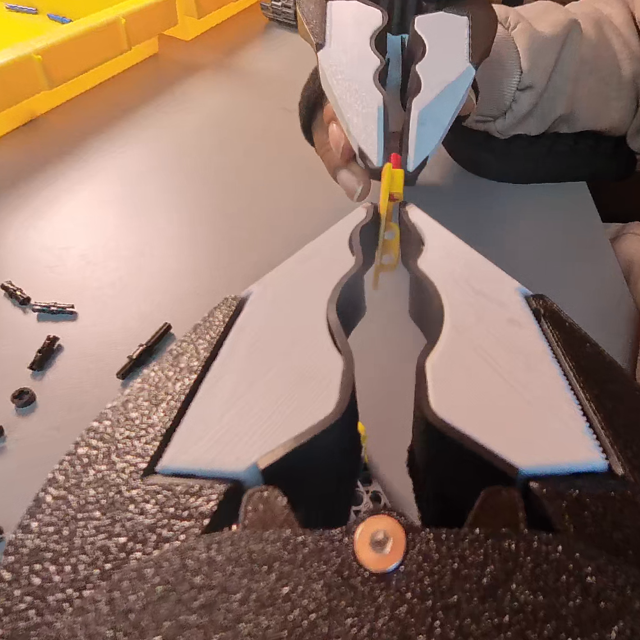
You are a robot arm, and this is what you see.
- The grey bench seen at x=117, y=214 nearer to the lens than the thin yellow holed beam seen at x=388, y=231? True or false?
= false
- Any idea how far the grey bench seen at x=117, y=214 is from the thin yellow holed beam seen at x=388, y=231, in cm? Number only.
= 19.8
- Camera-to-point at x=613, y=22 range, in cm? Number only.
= 28.8
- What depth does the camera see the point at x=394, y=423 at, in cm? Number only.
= 21.2
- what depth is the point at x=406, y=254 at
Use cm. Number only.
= 12.4
